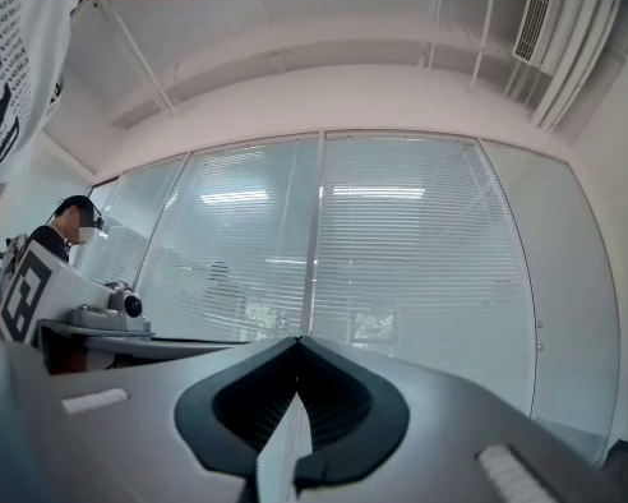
How far off is pixel (366, 253) from whoever took this picture? A rough figure will do. Reply in plain English.
Answer:
Somewhere near 83 cm.
depth of pixel (400, 308)
A rough figure will do. Reply in plain English.
Answer:
Somewhere near 74 cm.
whether pixel (322, 175) is farther from the viewer than pixel (252, 338)
Yes or no?
Answer:
yes
What's the depth to pixel (360, 236)? A rough figure will do. Reply in plain English.
Answer:
Its depth is about 85 cm.
how much behind pixel (434, 321) is pixel (178, 179)
A rough figure will do. Reply in plain English.
Answer:
Around 44 cm, I think.
